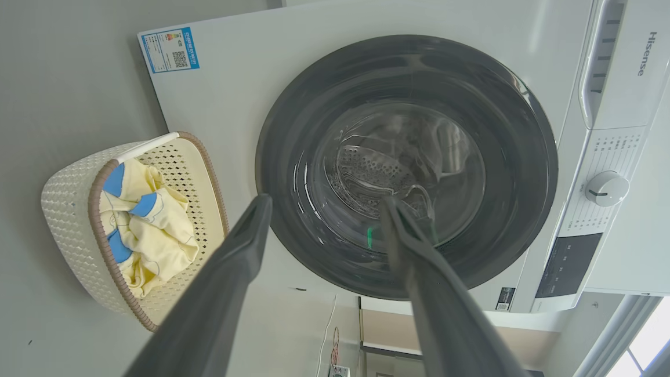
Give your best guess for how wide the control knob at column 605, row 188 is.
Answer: About 5.9 cm.
